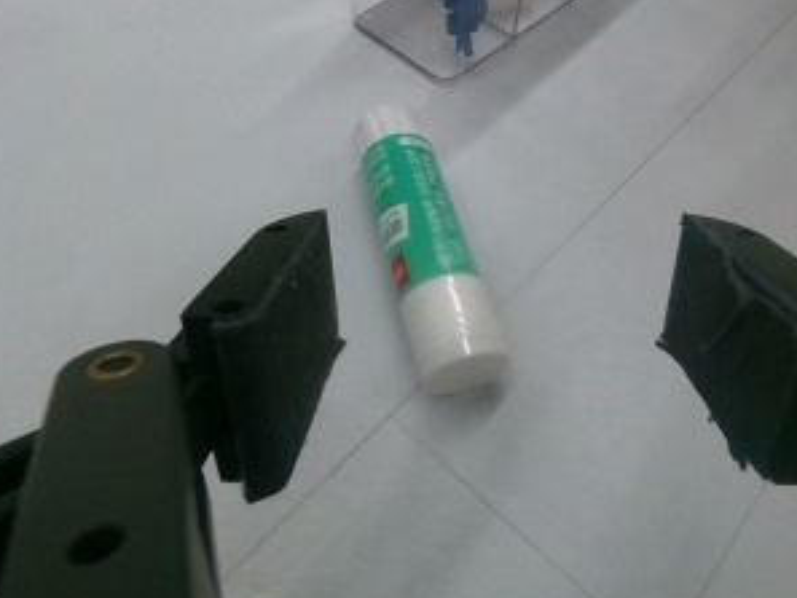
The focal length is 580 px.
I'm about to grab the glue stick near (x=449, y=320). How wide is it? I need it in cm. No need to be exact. 2
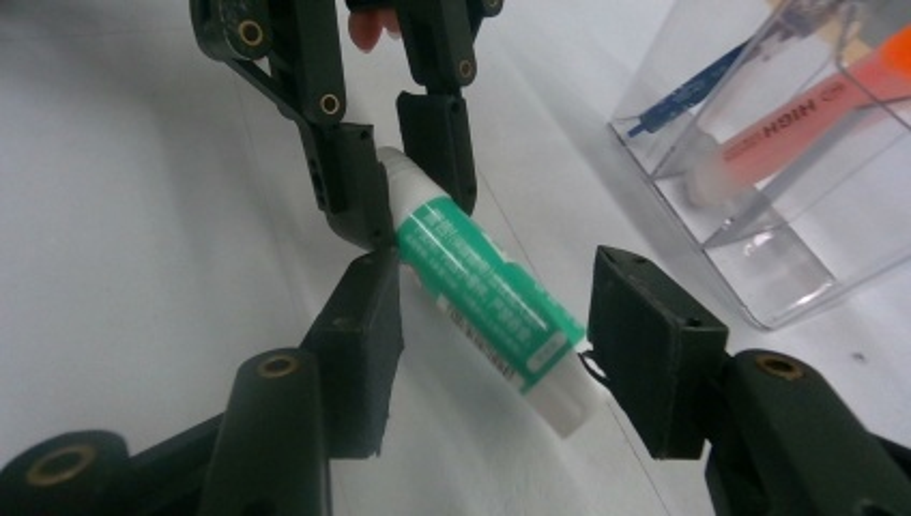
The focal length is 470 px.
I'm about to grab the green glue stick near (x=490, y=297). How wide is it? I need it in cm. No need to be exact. 2
